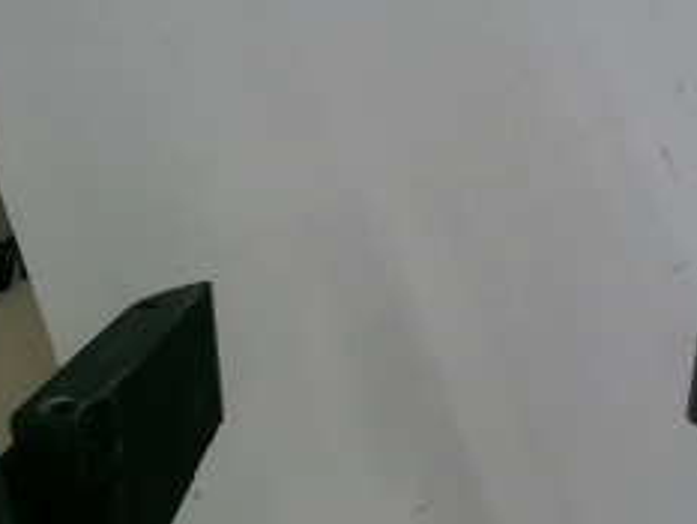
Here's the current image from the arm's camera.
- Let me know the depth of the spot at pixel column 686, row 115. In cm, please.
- About 24.3 cm from the camera.
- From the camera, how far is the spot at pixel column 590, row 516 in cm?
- The depth is 21.6 cm.
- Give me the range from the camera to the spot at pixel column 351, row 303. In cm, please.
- Looks like 23.6 cm.
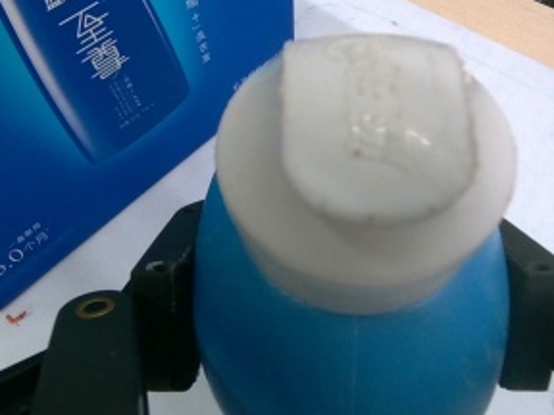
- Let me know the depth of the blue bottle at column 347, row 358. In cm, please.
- About 6.3 cm from the camera.
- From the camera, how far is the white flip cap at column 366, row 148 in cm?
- The depth is 5.2 cm.
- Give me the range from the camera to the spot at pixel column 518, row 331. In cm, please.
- Looks like 7.5 cm.
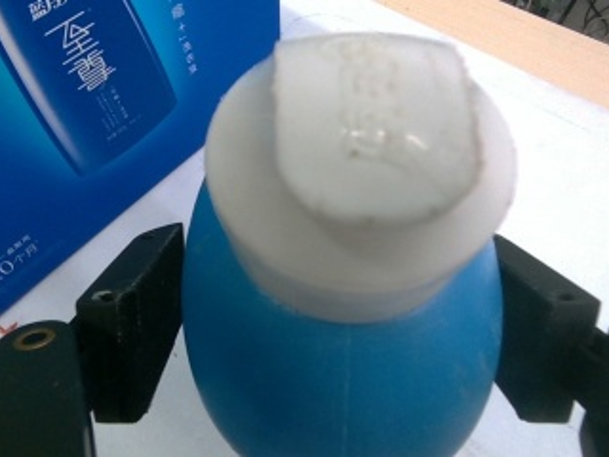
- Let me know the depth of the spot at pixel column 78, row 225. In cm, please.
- About 22.7 cm from the camera.
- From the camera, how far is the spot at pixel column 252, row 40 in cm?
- The depth is 24.7 cm.
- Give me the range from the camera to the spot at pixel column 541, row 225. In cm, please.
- Looks like 25.1 cm.
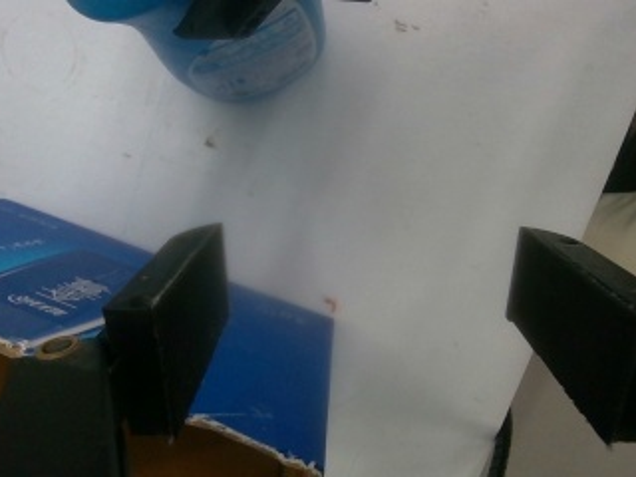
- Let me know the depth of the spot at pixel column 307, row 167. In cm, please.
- About 28.7 cm from the camera.
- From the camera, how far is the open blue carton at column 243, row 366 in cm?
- The depth is 18.7 cm.
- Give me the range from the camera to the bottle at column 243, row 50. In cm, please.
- Looks like 18.8 cm.
